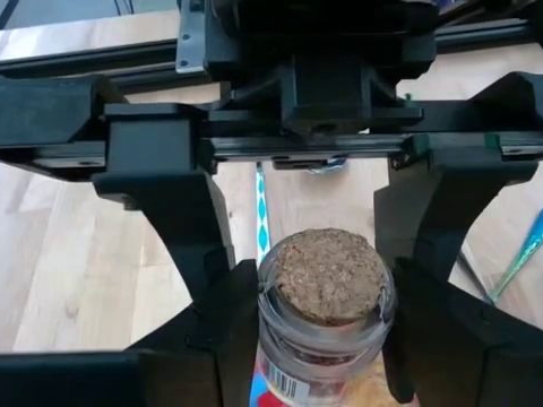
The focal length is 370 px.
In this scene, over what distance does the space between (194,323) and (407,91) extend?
0.41 m

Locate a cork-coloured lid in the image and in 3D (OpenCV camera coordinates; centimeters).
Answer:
[328,269], at (1.5, 1.7, 9.5)

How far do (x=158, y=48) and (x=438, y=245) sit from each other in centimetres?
45.4

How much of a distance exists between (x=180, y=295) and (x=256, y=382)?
0.12 m

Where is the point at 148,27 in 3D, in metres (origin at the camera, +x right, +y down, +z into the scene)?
(-0.168, -0.242, 0.510)

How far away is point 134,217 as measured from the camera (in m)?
0.35

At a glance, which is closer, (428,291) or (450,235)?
(428,291)

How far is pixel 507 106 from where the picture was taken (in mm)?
105

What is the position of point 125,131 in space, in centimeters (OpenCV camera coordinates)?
(-3.7, -1.8, 9.4)

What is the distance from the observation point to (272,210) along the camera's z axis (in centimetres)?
33.8

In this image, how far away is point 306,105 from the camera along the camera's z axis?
0.09 metres

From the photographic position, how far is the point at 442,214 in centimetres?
10.2

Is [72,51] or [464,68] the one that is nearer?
[464,68]

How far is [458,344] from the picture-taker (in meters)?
0.07

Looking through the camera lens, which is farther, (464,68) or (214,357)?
(464,68)

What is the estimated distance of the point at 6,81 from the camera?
0.300 feet

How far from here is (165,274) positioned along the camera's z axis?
31.4cm

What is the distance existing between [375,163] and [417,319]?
0.29m

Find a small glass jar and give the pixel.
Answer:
(326,299)
